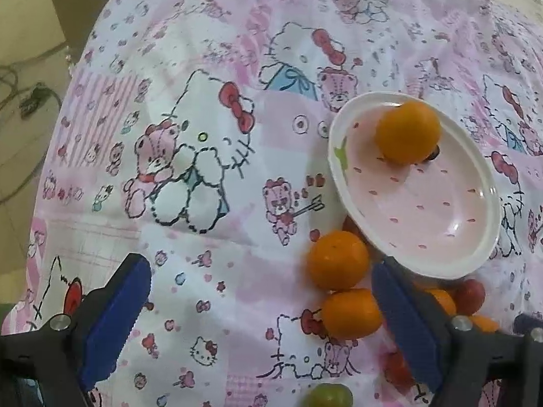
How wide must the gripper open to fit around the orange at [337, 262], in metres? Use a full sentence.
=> To grasp the orange at [337, 262], the gripper must open about 0.044 m.
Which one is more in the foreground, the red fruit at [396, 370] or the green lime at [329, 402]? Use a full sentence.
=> In the depth comparison of the red fruit at [396, 370] and the green lime at [329, 402], the closer one is the green lime.
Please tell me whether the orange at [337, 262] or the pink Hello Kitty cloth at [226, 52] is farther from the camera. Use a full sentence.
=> Given the orange at [337, 262] and the pink Hello Kitty cloth at [226, 52], the farther one from the lens is the pink Hello Kitty cloth.
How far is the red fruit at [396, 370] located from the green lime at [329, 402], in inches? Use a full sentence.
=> In the real scene, the red fruit at [396, 370] and the green lime at [329, 402] are separated by 2.4 in, point to point.
